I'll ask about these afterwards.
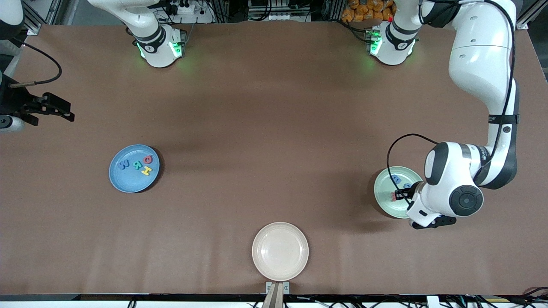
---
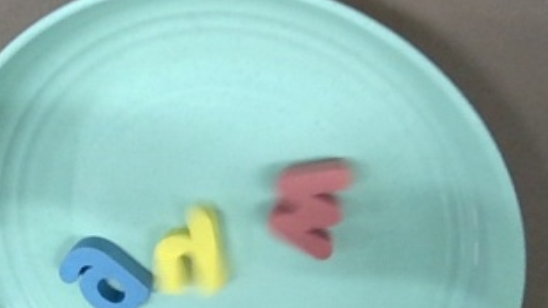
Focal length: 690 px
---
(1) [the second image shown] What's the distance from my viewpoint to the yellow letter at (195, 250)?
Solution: 24.7 cm
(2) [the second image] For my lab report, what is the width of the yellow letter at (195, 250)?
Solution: 2.5 cm
